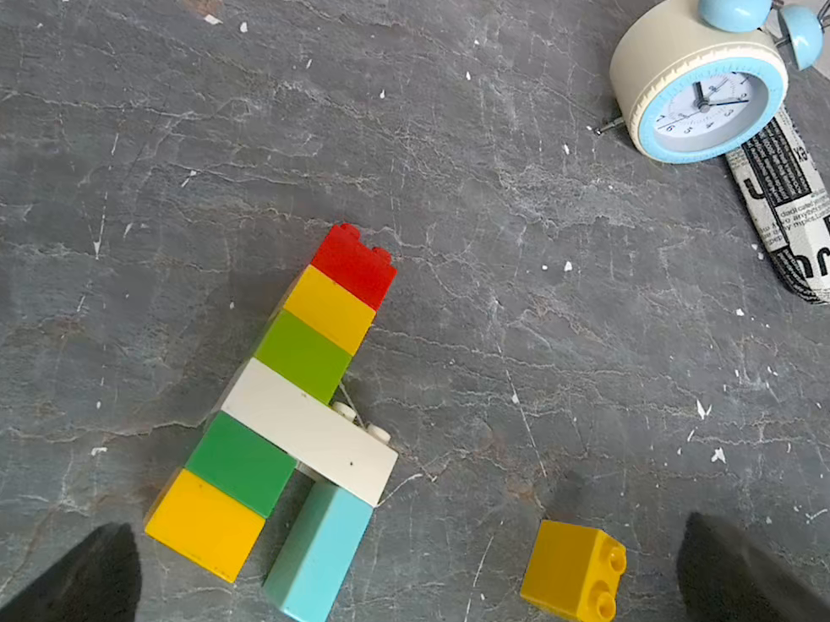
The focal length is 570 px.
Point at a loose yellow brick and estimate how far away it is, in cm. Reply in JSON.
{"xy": [576, 575], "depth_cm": 22.5}
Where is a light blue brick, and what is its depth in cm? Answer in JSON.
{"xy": [320, 554], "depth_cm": 18.9}
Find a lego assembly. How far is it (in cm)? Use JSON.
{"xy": [295, 397], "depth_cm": 20.0}
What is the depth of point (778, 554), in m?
0.317
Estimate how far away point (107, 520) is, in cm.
19.3
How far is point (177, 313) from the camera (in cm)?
22.2
